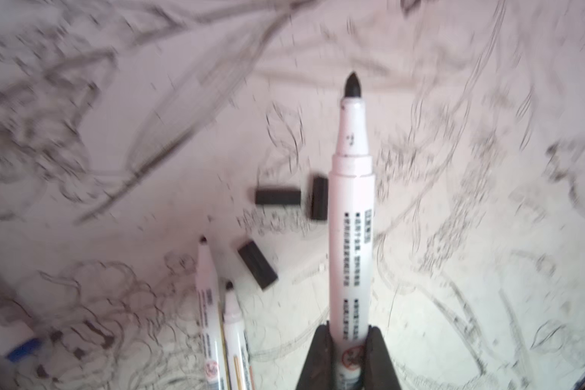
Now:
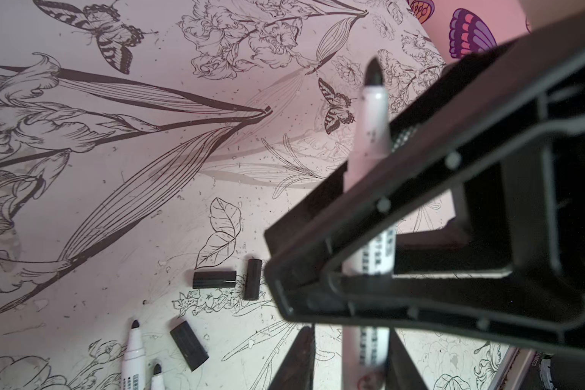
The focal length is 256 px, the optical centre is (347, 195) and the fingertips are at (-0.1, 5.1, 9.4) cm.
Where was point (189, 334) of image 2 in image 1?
[257, 254]
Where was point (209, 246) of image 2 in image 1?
[270, 159]
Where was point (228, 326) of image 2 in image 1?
[297, 249]
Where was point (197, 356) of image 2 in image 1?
[267, 277]
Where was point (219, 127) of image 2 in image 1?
[269, 14]
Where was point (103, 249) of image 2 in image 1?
[164, 161]
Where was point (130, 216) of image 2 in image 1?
[185, 125]
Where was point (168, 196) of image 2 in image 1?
[221, 102]
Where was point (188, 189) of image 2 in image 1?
[241, 94]
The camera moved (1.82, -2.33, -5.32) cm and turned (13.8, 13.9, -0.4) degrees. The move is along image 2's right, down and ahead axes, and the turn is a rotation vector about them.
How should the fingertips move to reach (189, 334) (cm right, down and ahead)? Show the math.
Same point in image 1: (257, 254)
Lens distortion: small
Without the rotation = (257, 254) rotated by (-13.8, -13.9, 0.4) degrees = (164, 337)
Disparity in x = 164 − 189 = -25 px
Pixels from centre = 164 − 347 = -183 px
Depth = (focal length × move right − pixels from centre × move ahead) ÷ disparity = (256 × 1.82 − (-183) × (-5.32)) ÷ (-25) = (465.92 − 973.56) ÷ (-25) = -507.64 ÷ (-25) = 20.3 cm
Right of the camera ≈ -12.4 cm
Down from the camera ≈ 10.3 cm
From the fingertips = (right, down, depth) − fingertips = (-12.4, 10.3, 20.3) − (-0.1, 5.1, 9.4) = (-12.3, 5.2, 10.9) cm
Between the fingers? no
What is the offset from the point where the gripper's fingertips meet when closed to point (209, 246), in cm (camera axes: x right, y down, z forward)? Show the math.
Same point in image 1: (270, 159)
Lens distortion: small, but non-square pixels can throw off triangulation
Estimated depth ≈ 24.1 cm
Right of the camera ≈ -12.8 cm
Down from the camera ≈ 4.4 cm
From the fingertips = (right, down, depth) − fingertips = (-12.8, 4.4, 24.1) − (-0.1, 5.1, 9.4) = (-12.7, -0.7, 14.7) cm
Between the fingers? no
